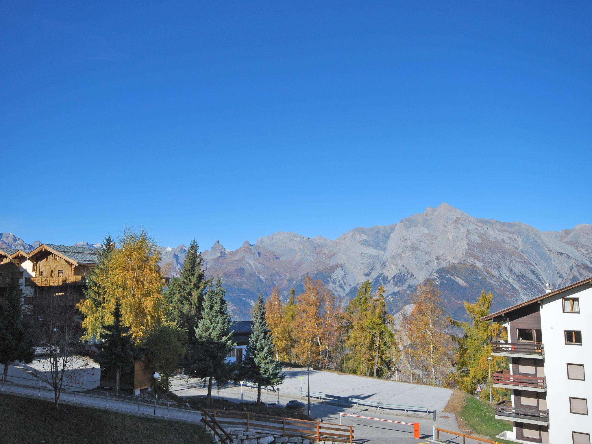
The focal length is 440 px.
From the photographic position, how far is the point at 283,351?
70188 millimetres

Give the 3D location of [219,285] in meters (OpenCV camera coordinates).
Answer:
(-6.14, 5.08, 35.06)

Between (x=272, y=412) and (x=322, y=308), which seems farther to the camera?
(x=322, y=308)

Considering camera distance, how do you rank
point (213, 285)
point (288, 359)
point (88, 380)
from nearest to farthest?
point (88, 380), point (213, 285), point (288, 359)

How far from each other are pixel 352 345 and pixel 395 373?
25.2 ft

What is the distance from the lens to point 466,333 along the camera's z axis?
5062 centimetres

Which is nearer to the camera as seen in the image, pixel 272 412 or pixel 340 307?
pixel 272 412

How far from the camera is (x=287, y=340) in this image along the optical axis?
226ft

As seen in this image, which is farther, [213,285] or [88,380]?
[213,285]

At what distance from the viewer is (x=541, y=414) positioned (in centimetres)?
3017

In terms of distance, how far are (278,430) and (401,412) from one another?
15.9 m

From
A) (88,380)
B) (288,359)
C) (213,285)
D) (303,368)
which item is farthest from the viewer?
(288,359)

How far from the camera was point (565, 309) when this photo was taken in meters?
30.2

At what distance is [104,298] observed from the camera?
39219 mm

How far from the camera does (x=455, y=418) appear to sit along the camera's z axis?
34.3 meters

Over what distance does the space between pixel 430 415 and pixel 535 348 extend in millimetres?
10250

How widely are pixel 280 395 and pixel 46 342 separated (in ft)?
74.6

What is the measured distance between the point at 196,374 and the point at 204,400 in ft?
8.25

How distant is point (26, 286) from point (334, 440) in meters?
43.8

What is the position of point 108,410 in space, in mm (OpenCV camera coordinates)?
(-8948, 9003, 20906)

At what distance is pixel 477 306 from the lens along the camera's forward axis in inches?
1906

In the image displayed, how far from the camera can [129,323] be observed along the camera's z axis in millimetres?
34625

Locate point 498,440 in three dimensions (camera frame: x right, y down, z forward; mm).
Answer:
(14106, 15192, 30469)
